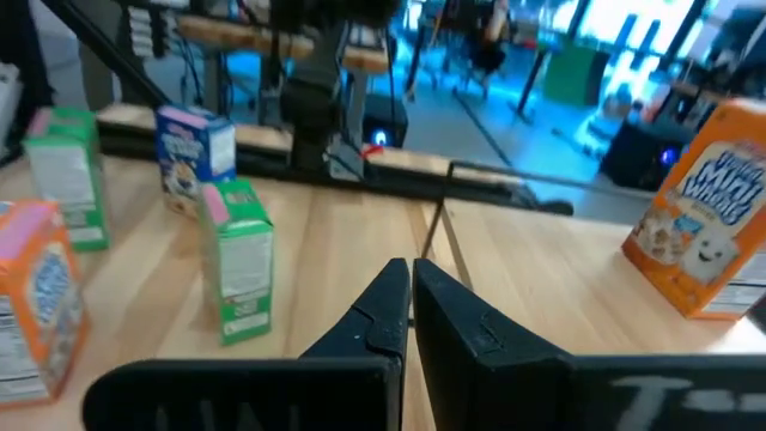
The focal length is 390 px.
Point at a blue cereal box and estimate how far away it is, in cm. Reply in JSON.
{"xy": [195, 133], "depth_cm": 40.5}
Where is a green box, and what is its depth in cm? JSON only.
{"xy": [237, 228], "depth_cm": 27.5}
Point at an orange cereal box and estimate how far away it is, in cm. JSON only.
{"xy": [692, 246], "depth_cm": 24.7}
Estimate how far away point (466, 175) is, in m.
0.723
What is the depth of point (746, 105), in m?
0.228
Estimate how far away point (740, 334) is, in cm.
24.3
